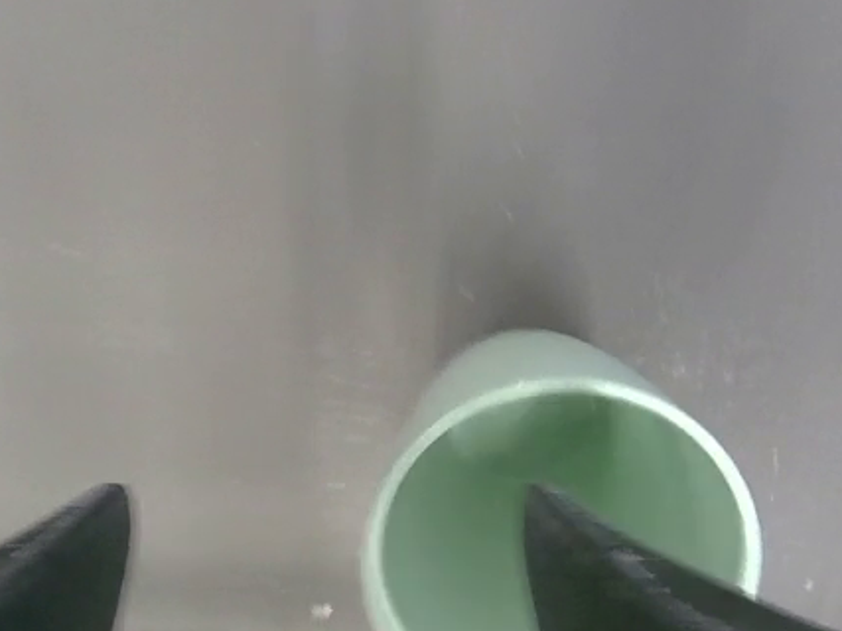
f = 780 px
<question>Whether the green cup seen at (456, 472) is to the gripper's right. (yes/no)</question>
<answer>yes</answer>
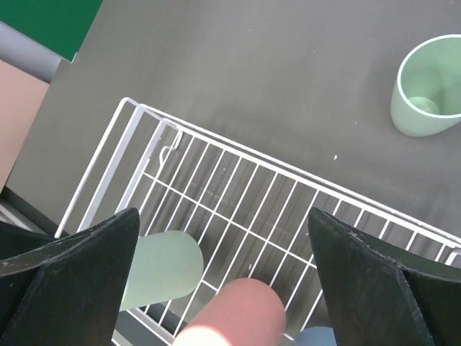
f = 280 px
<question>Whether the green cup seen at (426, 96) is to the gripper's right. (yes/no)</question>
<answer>yes</answer>
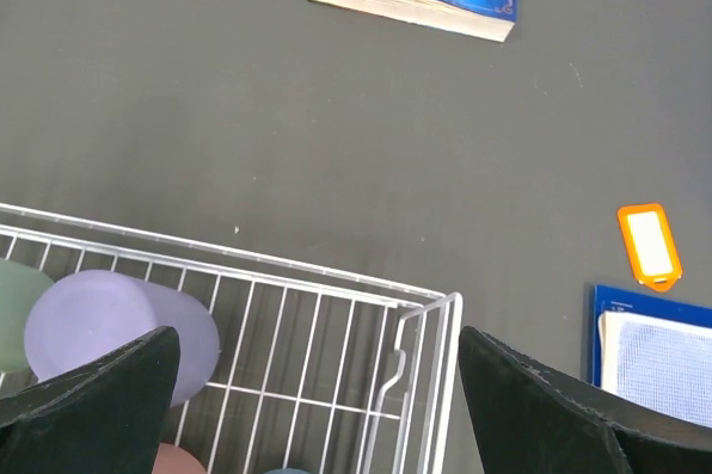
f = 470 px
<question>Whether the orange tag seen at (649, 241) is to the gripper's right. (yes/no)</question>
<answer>yes</answer>
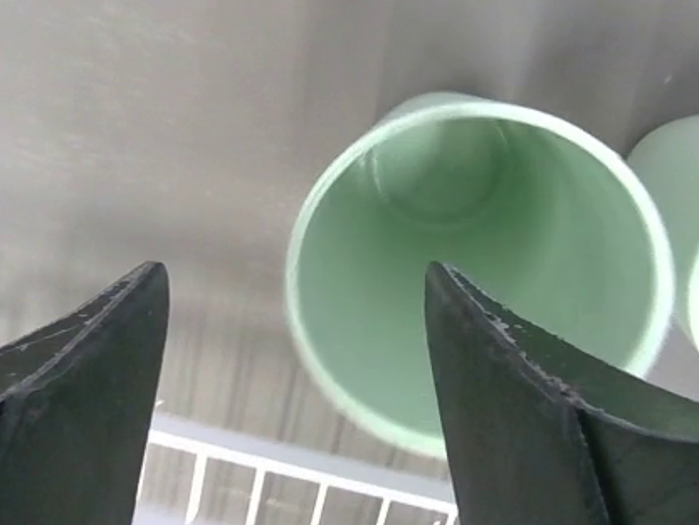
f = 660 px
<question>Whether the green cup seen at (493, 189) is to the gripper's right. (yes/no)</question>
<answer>yes</answer>
